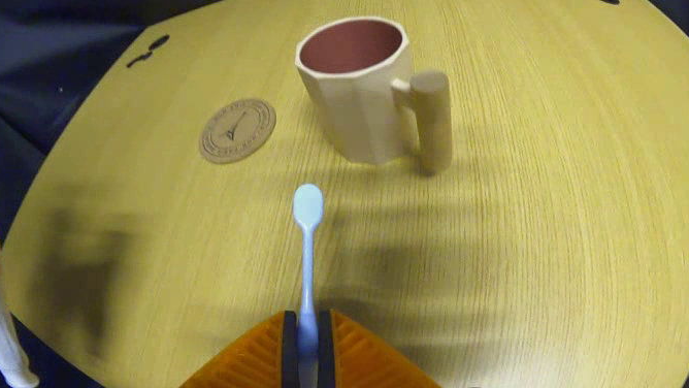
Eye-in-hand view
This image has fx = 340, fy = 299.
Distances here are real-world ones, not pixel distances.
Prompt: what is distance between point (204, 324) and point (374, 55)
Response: 27.4 centimeters.

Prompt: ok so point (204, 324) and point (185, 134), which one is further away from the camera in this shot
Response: Point (185, 134).

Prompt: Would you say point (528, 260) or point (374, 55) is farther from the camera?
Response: Point (374, 55).

